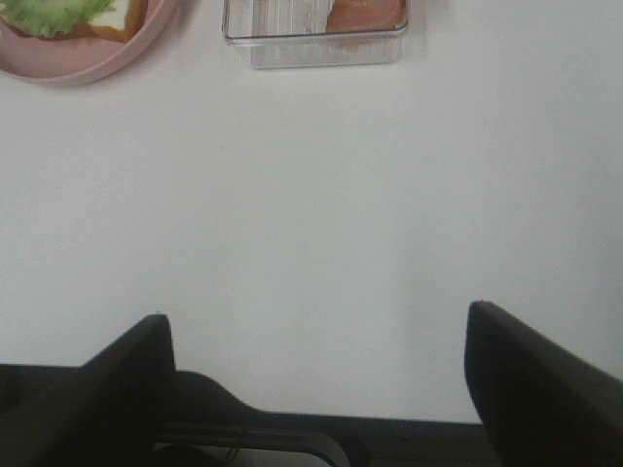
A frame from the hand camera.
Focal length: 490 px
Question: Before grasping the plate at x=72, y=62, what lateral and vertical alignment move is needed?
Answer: Left 0.189 metres; up 0.046 metres

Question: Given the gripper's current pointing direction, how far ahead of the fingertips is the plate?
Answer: 0.325 metres

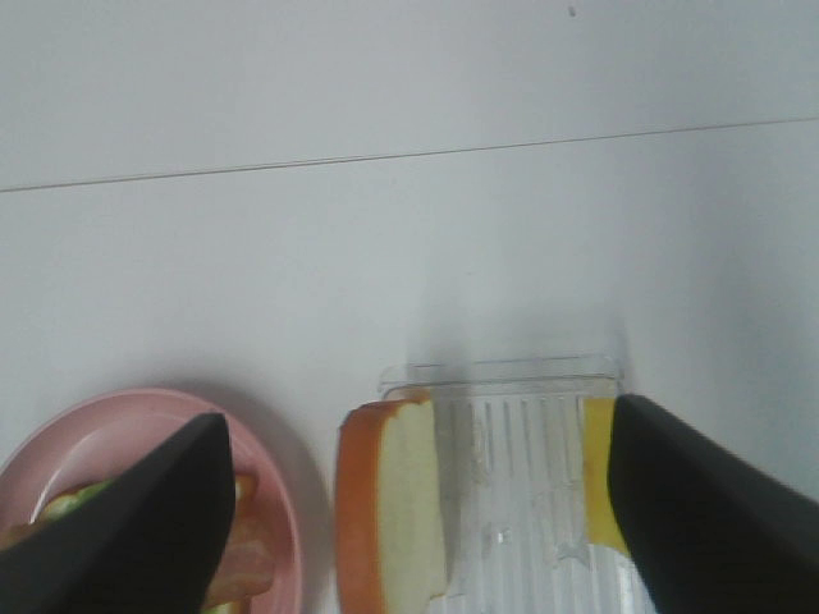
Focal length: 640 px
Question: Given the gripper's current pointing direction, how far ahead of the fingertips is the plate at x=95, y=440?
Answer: 0.249 metres

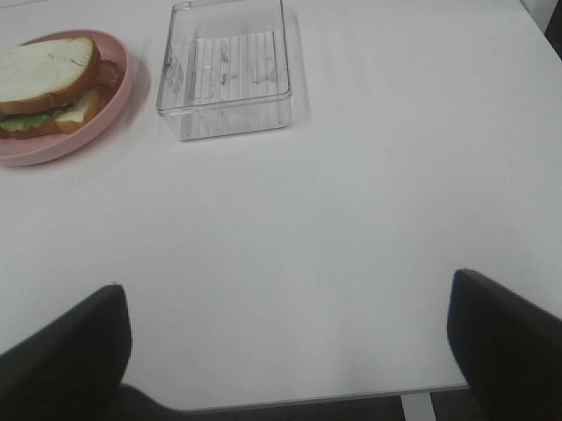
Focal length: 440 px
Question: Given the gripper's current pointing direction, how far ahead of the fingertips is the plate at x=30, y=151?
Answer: 0.328 metres

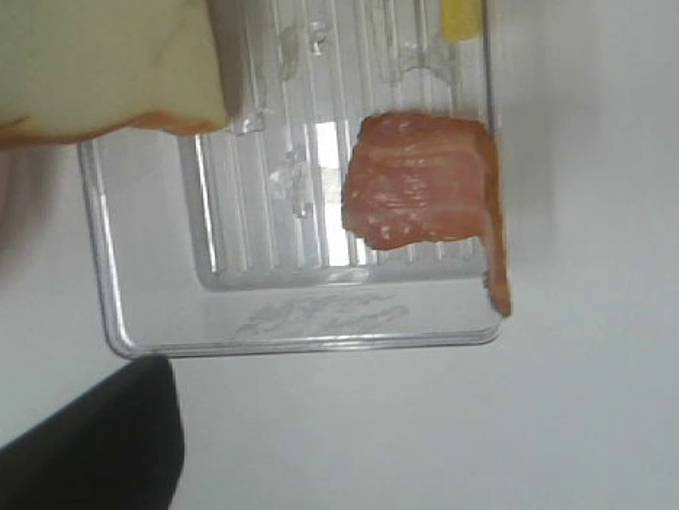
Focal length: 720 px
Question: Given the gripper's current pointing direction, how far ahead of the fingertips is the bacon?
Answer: 0.145 metres

